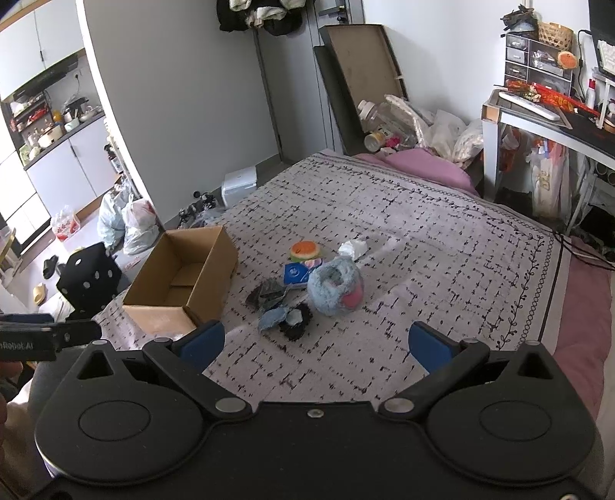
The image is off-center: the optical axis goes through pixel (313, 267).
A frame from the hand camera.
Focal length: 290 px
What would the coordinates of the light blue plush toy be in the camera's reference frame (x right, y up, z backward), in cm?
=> (2.6, -4.5, -40.5)
